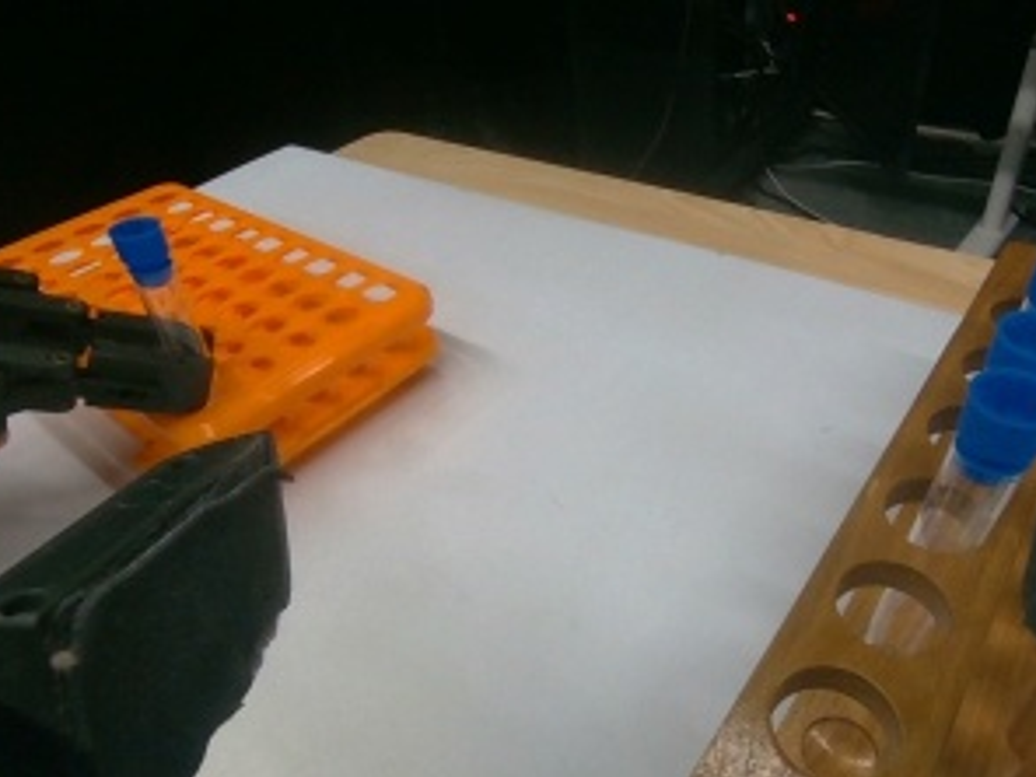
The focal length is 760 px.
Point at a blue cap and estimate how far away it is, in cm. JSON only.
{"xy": [1013, 411], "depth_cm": 14.6}
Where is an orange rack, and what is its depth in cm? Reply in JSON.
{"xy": [313, 316], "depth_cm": 33.1}
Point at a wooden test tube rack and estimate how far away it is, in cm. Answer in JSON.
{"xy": [862, 750], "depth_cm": 20.2}
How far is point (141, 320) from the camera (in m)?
0.278
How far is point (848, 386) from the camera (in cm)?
33.8
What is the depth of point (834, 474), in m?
0.299
